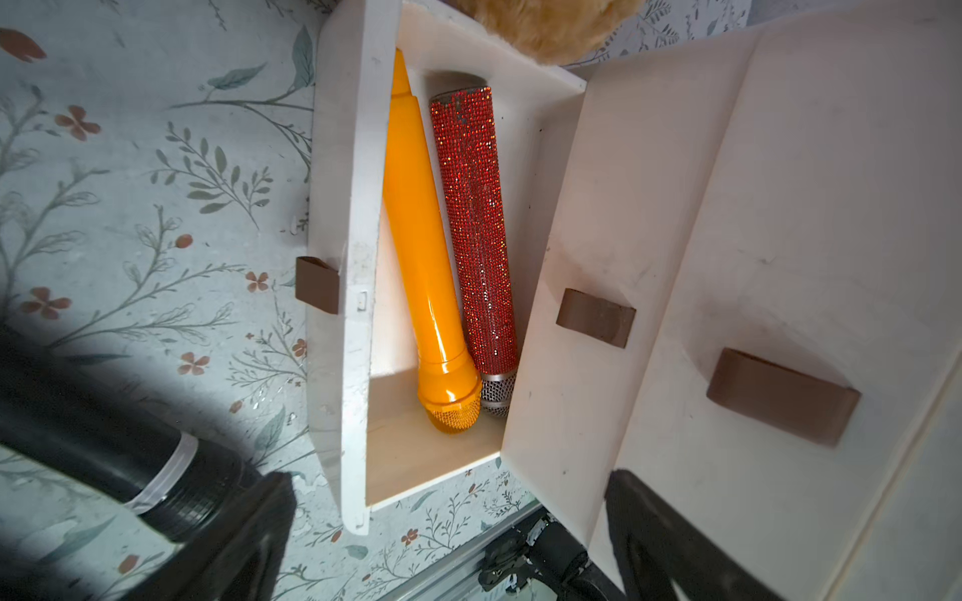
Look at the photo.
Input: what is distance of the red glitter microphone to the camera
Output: 0.195 m.
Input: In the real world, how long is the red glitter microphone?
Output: 0.211 m.
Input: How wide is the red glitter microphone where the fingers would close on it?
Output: 0.035 m.
